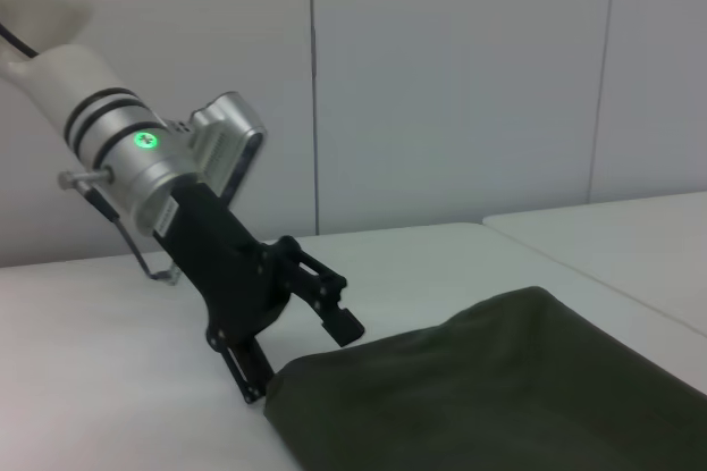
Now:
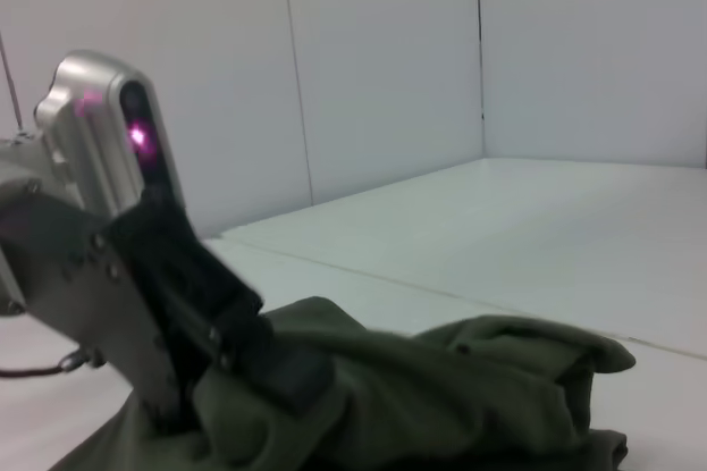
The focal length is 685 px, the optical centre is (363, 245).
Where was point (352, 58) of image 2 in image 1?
[673, 41]
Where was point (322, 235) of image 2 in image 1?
[598, 244]
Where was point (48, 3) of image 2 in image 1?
out of view
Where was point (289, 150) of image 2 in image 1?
[576, 138]
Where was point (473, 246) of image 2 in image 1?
out of view
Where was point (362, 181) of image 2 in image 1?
[651, 184]
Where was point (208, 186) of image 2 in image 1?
[479, 165]
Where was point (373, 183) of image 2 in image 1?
[664, 188]
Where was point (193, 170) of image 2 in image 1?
[468, 147]
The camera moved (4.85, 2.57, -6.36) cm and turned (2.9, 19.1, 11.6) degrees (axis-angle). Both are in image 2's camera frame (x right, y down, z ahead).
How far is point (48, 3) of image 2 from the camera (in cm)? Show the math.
Same point in image 1: out of view, so can't triangulate
Depth ~ 76.0 cm
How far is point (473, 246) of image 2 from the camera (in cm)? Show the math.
Same point in image 1: out of view, so can't triangulate
Depth ~ 76.1 cm
